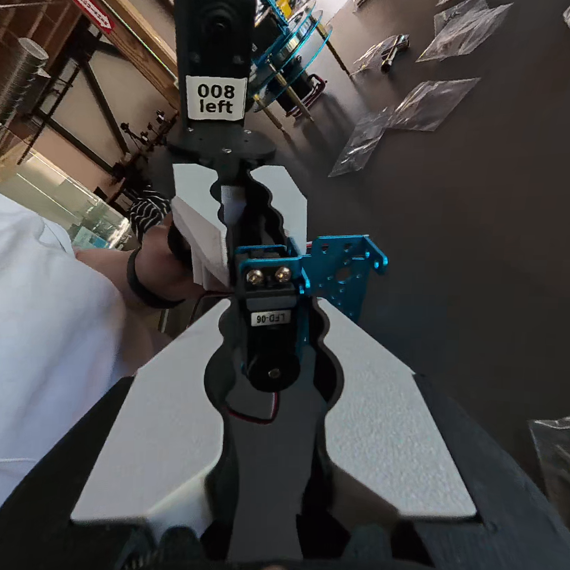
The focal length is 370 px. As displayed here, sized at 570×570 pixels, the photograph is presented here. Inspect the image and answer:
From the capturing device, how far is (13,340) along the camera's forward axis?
20.1 cm

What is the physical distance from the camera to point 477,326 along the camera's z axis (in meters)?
0.15

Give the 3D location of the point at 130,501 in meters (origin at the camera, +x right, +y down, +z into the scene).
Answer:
(-0.027, 0.038, 0.060)

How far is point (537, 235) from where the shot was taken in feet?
0.52

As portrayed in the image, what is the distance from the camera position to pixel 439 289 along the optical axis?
17.5 cm

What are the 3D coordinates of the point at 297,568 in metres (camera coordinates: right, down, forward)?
(0.002, 0.040, 0.048)

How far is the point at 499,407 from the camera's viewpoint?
4.90 inches

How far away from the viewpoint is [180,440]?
73 millimetres

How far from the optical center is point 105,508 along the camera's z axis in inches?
2.33

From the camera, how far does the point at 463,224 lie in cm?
19.1

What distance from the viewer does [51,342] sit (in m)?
0.22
